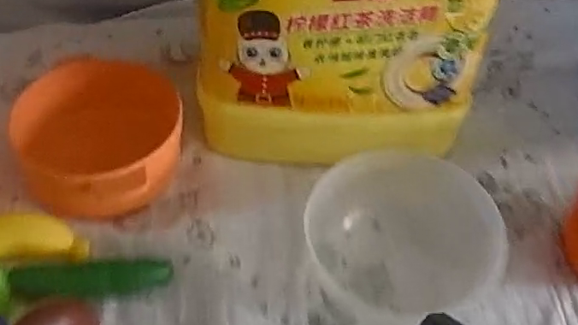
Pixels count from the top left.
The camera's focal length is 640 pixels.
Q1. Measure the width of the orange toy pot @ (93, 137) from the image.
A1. Just about 0.094 metres.

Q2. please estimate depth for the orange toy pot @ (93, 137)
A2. The orange toy pot @ (93, 137) sits about 0.356 metres away.

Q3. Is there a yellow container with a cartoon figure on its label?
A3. Yes, a yellow container with a cartoon figure on its label stands at the back.

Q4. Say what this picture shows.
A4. An orange round container, a translucent bowl, a yellow labelled container and some toy-like food items sit on a pale patterned cloth.

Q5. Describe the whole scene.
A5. A pale cloth with a dark speckled pattern covers the surface, and a yellow container with a printed label stands at the back. In front of it are an orange round container on the left and a translucent white bowl on the right. A yellow banana-shaped item and a long green item lie at the lower left, and part of an orange object shows at the right edge.

